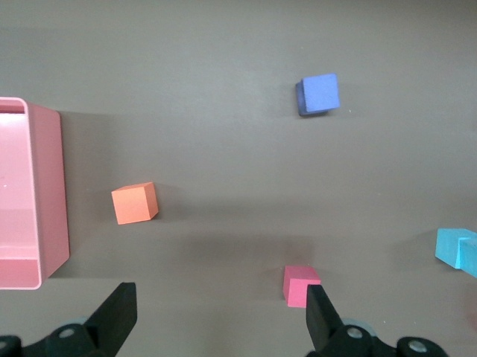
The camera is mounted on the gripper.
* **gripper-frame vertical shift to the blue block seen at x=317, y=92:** up 18.6cm
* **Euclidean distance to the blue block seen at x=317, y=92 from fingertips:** 42.1cm
